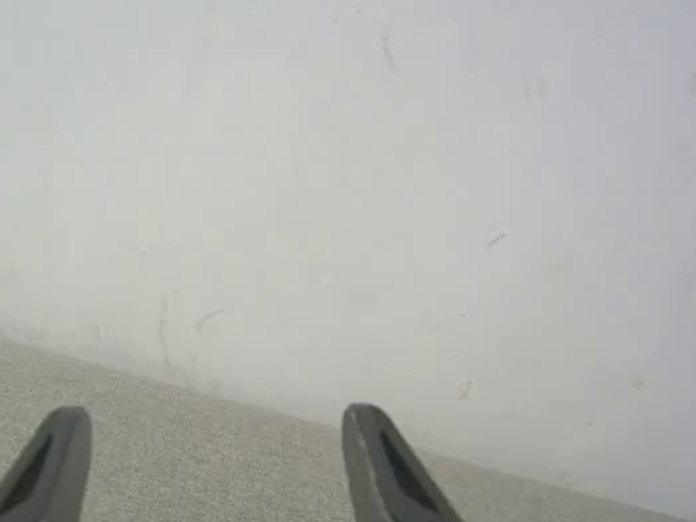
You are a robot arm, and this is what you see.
Q: Tell me the distance between the point at <169, 392> and the point at <134, 59>. Measure in cm.
A: 24.2 centimeters
Q: Determine whether the point at <169, 392> is positioned at a distance of less than 90 centimeters from the camera.
A: yes
Q: please estimate depth for the point at <672, 45>
Measure in cm.
A: 46.8 centimeters
Q: what depth is the point at <607, 207> at
Measure in cm.
A: 50.6 centimeters
Q: How far away does the point at <640, 20> sit from the point where this was shot? Measure in cm.
A: 46.2 centimeters
